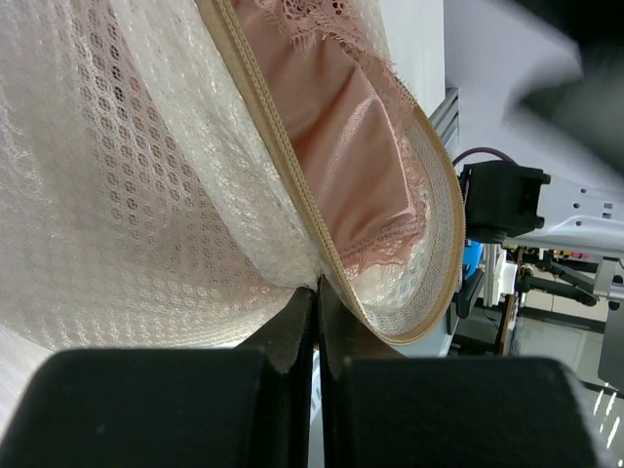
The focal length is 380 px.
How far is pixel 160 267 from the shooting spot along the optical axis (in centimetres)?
15.6

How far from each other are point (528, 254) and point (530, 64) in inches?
35.49

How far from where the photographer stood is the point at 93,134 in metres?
0.138

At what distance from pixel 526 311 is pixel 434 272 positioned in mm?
4582

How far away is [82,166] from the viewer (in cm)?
13.8

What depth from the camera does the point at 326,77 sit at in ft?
0.510

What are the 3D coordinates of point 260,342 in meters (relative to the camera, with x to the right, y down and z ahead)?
(-0.013, 0.024, 0.085)

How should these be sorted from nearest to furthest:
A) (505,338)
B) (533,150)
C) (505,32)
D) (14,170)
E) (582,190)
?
(14,170), (582,190), (505,32), (533,150), (505,338)

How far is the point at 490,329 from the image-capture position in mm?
3514

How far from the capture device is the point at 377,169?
15.7cm

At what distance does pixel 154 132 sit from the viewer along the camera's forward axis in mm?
143

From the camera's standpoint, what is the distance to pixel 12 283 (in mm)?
130

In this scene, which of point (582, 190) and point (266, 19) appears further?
point (582, 190)

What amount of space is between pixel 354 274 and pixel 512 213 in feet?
1.068

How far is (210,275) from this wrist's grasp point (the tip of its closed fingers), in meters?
0.044

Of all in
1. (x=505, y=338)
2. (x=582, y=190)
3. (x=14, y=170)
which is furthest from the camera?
(x=505, y=338)

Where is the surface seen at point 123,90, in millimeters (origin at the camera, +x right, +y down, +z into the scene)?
(-70, -52, 136)

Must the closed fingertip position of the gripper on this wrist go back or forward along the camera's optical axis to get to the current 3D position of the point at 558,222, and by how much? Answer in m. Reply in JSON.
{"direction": "forward", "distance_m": 0.245}

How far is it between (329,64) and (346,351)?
4.77 inches

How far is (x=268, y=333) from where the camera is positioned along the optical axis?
9.1 cm

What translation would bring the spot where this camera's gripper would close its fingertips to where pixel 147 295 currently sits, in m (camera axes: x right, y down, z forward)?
(-0.066, 0.006, 0.003)

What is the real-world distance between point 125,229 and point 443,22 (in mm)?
584

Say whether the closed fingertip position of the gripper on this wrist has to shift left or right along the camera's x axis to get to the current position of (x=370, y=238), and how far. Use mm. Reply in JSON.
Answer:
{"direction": "right", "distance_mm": 22}

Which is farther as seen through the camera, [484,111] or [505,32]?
[484,111]

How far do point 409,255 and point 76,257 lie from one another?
125 mm

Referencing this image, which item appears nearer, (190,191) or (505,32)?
(190,191)

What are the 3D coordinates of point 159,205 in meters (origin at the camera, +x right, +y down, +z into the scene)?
(-0.063, -0.012, 0.151)
